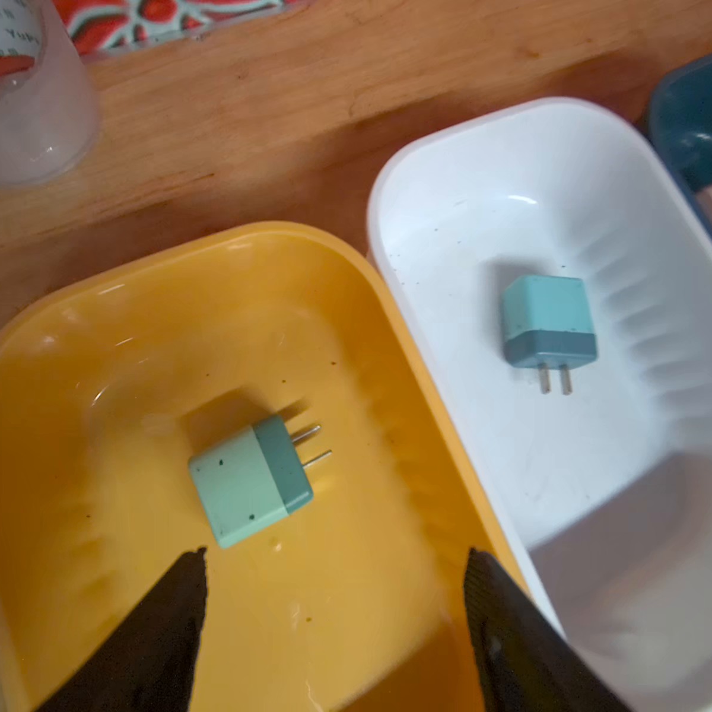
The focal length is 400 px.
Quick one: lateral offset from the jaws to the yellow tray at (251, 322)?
Left by 1.7 in.
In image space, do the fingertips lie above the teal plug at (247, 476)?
No.
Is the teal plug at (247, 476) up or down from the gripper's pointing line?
Down.
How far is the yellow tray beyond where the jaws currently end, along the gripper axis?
5.4 in.
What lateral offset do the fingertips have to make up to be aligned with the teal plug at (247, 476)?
Left by 1.4 in.
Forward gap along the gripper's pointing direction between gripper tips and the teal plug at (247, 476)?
2.8 in.
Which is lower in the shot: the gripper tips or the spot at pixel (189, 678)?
The spot at pixel (189, 678).
